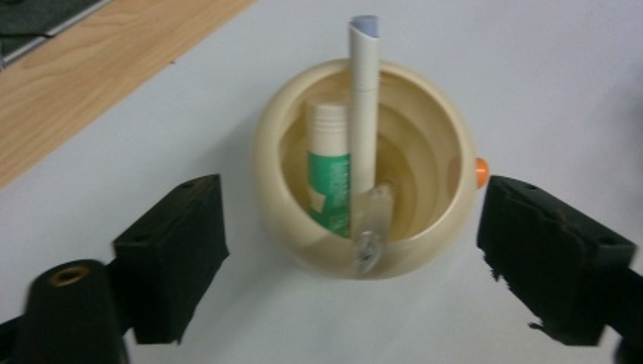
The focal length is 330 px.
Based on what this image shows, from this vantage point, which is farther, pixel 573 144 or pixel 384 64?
pixel 573 144

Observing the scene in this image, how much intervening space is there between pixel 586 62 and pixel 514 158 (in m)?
0.12

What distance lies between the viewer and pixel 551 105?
10.68 inches

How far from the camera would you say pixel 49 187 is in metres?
0.21

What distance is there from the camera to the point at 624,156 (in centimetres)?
26.5

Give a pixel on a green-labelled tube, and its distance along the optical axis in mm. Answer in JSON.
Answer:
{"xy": [329, 178], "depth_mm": 149}

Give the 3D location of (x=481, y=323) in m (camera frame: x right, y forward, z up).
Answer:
(0.108, 0.217, -0.095)

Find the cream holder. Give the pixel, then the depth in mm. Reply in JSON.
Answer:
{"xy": [317, 249], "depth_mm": 130}

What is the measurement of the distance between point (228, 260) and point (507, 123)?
0.776ft

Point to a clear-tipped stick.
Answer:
[372,237]

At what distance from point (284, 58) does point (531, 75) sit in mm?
209

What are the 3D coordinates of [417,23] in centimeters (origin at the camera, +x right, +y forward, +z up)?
(8.4, 28.0, 13.6)

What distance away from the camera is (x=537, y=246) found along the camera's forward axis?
74 millimetres

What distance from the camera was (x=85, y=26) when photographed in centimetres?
27.4

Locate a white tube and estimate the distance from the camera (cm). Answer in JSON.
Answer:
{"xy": [364, 123], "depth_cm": 14.2}

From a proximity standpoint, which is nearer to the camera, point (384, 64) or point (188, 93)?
point (384, 64)

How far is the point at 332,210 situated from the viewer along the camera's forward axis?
0.15 m

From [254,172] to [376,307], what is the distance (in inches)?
5.17

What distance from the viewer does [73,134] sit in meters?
0.25

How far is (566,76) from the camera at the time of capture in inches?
11.06
